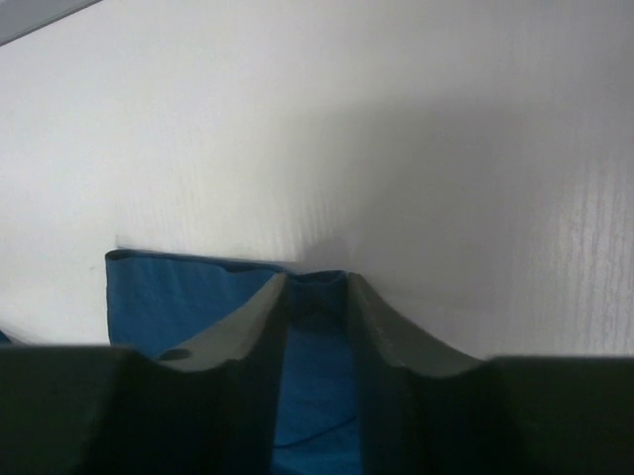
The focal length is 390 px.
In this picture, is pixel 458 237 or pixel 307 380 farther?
pixel 307 380

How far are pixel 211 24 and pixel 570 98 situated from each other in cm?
13.4

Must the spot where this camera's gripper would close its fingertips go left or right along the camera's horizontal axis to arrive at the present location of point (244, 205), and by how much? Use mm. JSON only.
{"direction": "left", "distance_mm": 32}

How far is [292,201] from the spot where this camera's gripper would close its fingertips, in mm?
33

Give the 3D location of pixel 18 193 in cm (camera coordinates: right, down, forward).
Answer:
(-21.1, -2.8, 26.5)

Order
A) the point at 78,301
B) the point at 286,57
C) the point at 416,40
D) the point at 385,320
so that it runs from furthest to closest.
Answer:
the point at 78,301 > the point at 286,57 > the point at 416,40 > the point at 385,320

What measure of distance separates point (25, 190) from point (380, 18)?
10.28 inches

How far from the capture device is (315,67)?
13.9 centimetres

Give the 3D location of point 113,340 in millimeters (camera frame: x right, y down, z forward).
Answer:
(-125, 65, 230)

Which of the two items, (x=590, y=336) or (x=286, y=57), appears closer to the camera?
(x=590, y=336)

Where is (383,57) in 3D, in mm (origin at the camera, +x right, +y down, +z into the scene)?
(21, -59, 127)

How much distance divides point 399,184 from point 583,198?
0.178 feet

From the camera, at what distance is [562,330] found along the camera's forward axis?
0.388 feet

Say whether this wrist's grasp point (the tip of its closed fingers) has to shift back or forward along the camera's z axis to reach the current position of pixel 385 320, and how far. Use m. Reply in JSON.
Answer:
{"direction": "back", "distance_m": 0.054}

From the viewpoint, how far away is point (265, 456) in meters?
0.09

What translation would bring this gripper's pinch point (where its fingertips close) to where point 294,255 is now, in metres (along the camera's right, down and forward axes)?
(-0.009, -0.009, 0.011)

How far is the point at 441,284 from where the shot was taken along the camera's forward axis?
0.13 metres

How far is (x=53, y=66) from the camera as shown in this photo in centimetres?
21.4

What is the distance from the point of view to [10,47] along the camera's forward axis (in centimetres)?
23.1

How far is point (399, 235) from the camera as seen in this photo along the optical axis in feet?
0.45

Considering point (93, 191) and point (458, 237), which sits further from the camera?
point (93, 191)

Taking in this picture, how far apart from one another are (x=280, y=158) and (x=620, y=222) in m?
0.11

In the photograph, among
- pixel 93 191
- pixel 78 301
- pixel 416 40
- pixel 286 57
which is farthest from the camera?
pixel 78 301

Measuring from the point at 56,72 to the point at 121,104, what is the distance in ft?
0.19

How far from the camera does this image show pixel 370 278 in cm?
14.6

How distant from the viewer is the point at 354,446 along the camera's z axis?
0.16 meters
